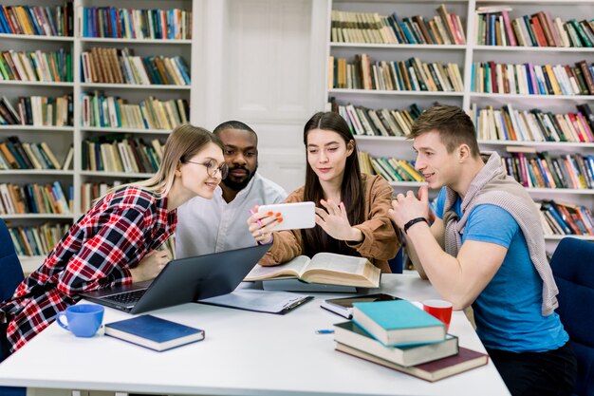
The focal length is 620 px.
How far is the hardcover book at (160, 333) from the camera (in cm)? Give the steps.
Opposite edges: (104, 327), (204, 337)
True span ≈ 22.4 cm
Span in pixels = √((204 − 104)² + (337 − 327)²) = 100 px
Depth = focal length × true span / span in pixels = 620 × 22.4 / 100 = 138.9 cm
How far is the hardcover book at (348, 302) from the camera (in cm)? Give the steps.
Opposite edges: (321, 307), (401, 299)
True span ≈ 22.1 cm
Span in pixels = √((401 − 321)² + (307 − 299)²) = 80 px
Depth = focal length × true span / span in pixels = 620 × 22.1 / 80 = 171.3 cm
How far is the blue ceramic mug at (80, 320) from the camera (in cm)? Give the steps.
Opposite edges: (55, 319), (103, 319)
True span ≈ 10.5 cm
Span in pixels = 103 − 55 = 48 px
Depth = focal length × true span / span in pixels = 620 × 10.5 / 48 = 135.6 cm
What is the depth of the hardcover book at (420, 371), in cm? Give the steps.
Opposite edges: (336, 350), (488, 356)
True span ≈ 30.5 cm
Span in pixels = √((488 − 336)² + (356 − 350)²) = 152 px
Depth = focal length × true span / span in pixels = 620 × 30.5 / 152 = 124.4 cm
